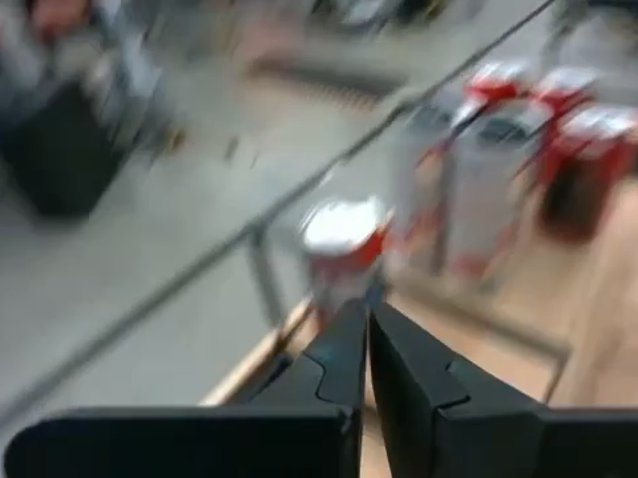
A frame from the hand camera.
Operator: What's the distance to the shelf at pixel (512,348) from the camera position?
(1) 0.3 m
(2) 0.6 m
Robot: (1)
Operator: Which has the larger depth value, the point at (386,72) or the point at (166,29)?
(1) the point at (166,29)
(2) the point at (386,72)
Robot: (1)
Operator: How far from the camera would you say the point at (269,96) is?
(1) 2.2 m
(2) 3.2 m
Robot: (2)
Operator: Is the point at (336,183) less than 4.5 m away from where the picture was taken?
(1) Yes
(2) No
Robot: (1)
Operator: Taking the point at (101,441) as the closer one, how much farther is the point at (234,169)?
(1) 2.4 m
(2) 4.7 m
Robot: (1)
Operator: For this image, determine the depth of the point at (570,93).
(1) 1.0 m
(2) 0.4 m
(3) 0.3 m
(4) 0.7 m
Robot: (2)
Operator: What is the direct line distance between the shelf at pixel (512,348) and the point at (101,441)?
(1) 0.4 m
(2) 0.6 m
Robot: (1)
